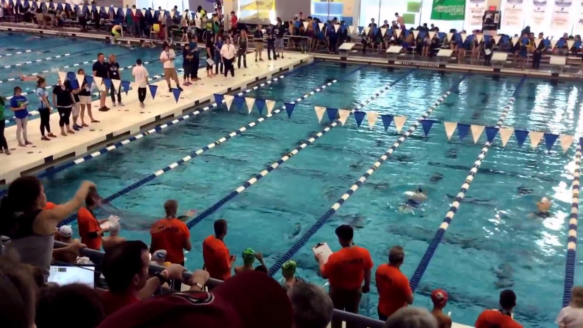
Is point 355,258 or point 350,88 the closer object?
point 355,258

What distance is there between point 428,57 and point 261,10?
23.4 ft

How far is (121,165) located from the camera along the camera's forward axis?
8.87m

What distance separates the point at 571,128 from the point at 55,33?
17939 mm

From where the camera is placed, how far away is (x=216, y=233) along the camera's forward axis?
455cm

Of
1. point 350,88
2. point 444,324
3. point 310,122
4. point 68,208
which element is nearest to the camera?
point 68,208

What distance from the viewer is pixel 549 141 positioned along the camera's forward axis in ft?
27.7

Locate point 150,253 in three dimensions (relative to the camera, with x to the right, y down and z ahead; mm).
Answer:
(-1200, 761, 4852)

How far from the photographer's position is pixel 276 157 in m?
9.34

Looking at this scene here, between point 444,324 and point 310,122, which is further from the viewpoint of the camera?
point 310,122

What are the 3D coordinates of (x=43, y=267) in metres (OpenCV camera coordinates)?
(-1.31, 0.54, 2.99)

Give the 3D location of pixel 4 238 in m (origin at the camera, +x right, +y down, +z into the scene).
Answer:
(-1.68, 0.44, 3.32)

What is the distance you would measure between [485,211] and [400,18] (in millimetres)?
12409

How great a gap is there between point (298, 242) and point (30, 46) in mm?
15880

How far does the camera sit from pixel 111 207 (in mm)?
7387

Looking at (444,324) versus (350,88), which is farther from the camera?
(350,88)

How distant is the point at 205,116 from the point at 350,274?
8.03m

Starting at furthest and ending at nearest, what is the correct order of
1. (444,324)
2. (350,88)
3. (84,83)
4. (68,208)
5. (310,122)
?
(350,88), (310,122), (84,83), (444,324), (68,208)

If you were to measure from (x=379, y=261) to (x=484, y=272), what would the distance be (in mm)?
1106

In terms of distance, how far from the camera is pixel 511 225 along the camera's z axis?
7105 millimetres

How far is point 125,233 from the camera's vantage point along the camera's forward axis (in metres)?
6.73

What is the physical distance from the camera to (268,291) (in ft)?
3.48

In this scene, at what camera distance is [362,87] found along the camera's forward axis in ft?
47.8
